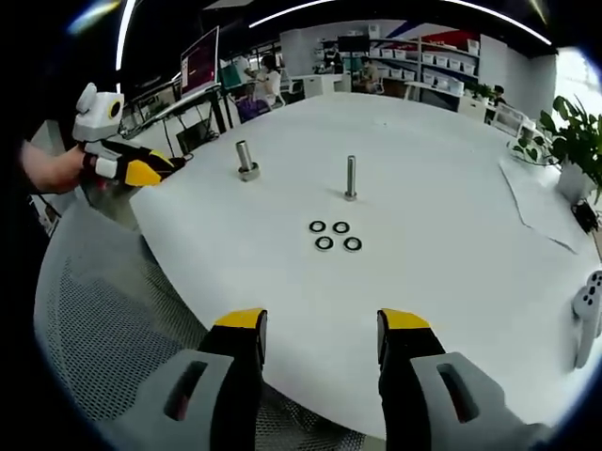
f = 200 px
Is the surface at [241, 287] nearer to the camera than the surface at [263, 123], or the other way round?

The surface at [241, 287], I think.

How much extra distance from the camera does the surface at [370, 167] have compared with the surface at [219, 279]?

The gap is 12.7cm.

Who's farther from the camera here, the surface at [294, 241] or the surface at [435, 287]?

The surface at [294, 241] is more distant.

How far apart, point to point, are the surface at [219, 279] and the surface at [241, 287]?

Best guess: 3.0cm.

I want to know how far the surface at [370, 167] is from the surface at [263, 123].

Looks like 45.8cm.

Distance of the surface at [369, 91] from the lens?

The surface at [369, 91] sits about 323.7cm away.

